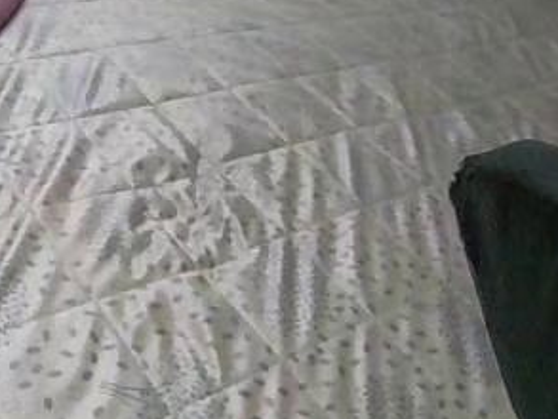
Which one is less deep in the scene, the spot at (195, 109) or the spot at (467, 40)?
the spot at (195, 109)
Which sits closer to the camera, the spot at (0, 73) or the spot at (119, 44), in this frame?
the spot at (0, 73)
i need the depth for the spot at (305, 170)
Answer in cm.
75.4 centimetres
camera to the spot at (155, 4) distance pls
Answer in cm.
89.4 centimetres
